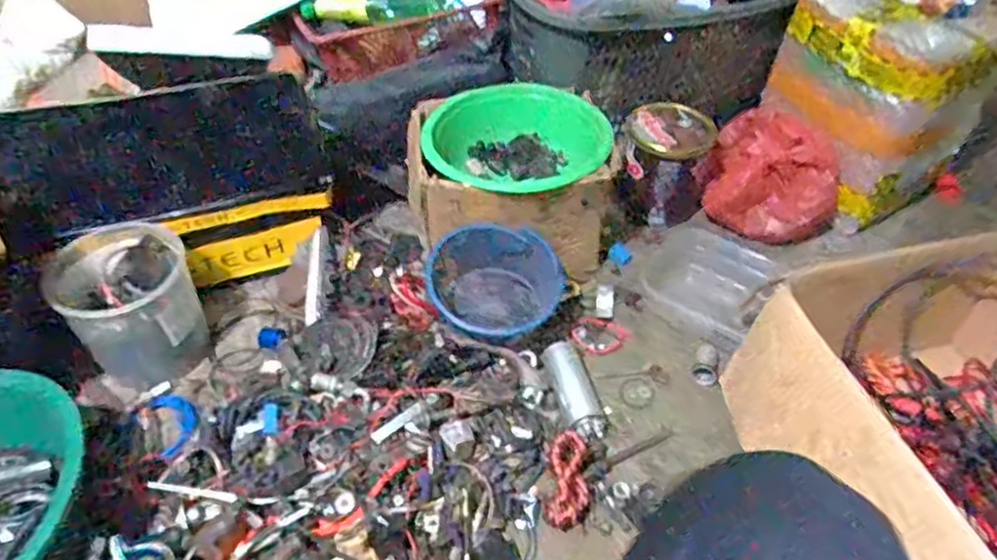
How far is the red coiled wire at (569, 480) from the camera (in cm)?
84.2
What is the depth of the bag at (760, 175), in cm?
120.9
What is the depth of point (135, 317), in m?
0.890
